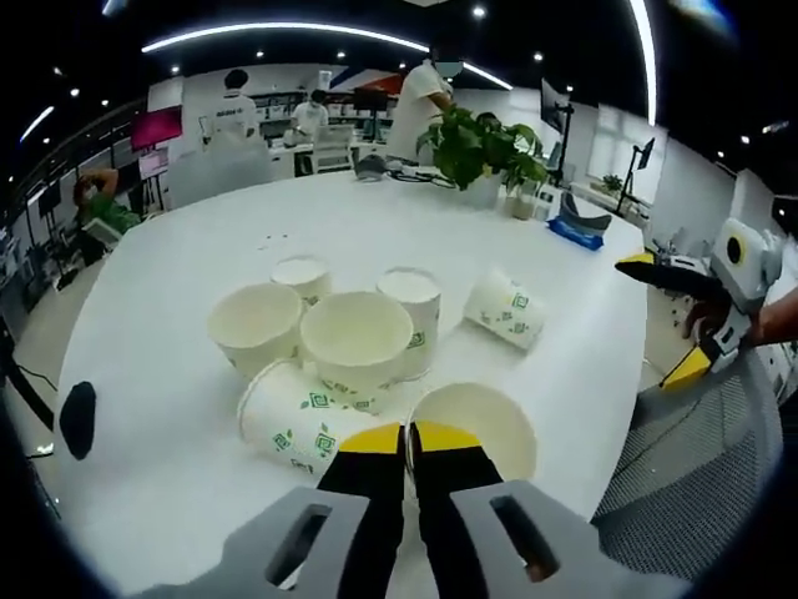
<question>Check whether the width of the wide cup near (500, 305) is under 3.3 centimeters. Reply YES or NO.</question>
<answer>NO.</answer>
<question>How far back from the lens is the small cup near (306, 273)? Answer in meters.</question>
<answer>Looks like 0.216 meters.</answer>
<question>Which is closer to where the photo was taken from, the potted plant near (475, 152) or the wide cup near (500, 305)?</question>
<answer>The wide cup sits closer.</answer>
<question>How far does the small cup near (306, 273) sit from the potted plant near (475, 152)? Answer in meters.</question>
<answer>Approximately 0.600 meters.</answer>
